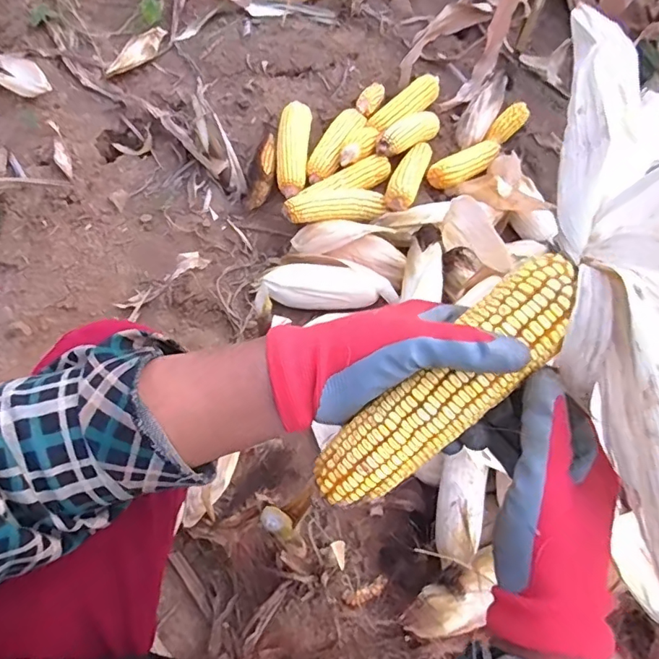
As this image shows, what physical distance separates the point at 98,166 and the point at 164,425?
866mm

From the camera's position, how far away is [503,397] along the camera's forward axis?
0.288m

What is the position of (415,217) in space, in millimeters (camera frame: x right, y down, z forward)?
(150, -195, 866)

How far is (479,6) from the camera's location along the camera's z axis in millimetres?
1172

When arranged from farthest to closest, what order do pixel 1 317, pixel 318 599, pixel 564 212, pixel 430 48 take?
pixel 430 48 > pixel 1 317 > pixel 318 599 > pixel 564 212

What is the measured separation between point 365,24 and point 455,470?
105.2 cm

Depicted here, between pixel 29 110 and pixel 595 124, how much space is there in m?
1.106

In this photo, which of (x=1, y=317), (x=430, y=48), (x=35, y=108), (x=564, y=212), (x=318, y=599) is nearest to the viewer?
(x=564, y=212)

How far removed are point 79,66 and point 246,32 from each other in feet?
1.237

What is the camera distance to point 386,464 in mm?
288

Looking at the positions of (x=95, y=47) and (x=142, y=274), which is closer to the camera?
(x=142, y=274)

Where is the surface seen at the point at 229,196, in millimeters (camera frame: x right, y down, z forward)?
(-192, -255, 961)

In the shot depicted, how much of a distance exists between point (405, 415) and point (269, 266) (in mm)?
648

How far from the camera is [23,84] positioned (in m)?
1.013

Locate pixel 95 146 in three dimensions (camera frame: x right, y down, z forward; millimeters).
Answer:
(-485, -380, 1037)

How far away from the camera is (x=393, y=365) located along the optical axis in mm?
276

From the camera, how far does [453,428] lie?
283mm

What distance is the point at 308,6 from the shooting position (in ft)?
3.998

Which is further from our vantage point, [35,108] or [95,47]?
[95,47]

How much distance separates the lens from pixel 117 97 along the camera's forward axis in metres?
1.071

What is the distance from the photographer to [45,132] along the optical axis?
3.243ft

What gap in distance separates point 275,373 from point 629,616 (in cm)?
59.1

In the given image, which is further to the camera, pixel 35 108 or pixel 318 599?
pixel 35 108
